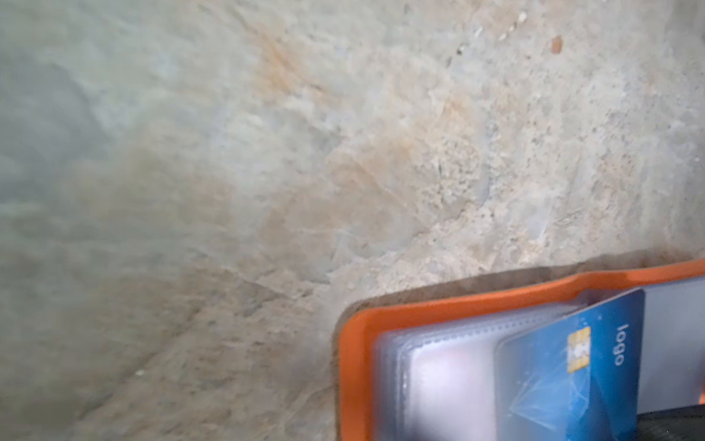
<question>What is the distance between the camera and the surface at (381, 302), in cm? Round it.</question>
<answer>9 cm</answer>
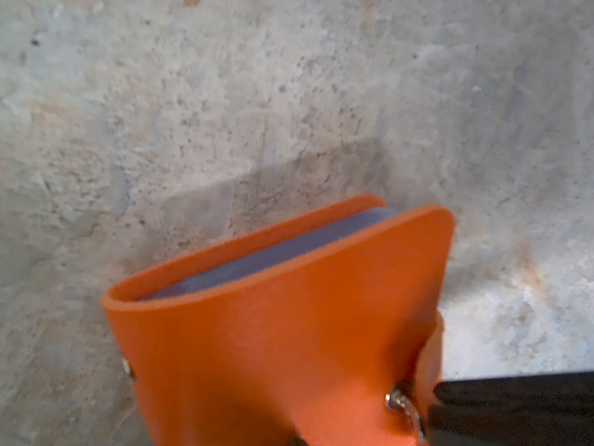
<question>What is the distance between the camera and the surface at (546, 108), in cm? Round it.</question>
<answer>12 cm</answer>
